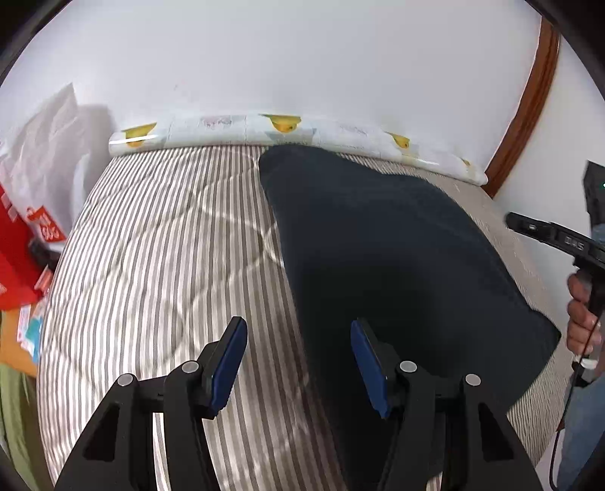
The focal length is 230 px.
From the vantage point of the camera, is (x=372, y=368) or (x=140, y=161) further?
(x=140, y=161)

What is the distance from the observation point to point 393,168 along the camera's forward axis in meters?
0.387

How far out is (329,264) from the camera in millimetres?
158

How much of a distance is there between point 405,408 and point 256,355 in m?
0.122

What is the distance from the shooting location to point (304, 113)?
352mm

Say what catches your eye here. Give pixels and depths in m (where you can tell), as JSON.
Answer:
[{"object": "dark navy garment", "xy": [386, 257]}, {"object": "striped bed", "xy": [159, 272], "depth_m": 0.180}, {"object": "red shopping bag", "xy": [19, 260]}]

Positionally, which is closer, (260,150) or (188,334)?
(188,334)

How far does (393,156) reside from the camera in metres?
0.392

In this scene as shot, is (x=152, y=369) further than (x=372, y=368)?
Yes

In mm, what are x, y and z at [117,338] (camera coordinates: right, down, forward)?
(-144, 61, 136)

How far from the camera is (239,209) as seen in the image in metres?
0.242

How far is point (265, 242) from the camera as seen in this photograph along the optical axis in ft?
0.727

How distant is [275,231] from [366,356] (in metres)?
0.166

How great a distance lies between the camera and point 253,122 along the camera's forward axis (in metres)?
0.313

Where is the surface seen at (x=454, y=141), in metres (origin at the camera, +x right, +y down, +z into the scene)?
(0.397, -0.309, 0.438)

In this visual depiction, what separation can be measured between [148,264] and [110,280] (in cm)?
4.3

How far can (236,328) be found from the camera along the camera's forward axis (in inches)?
4.06

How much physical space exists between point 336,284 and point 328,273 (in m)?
0.010
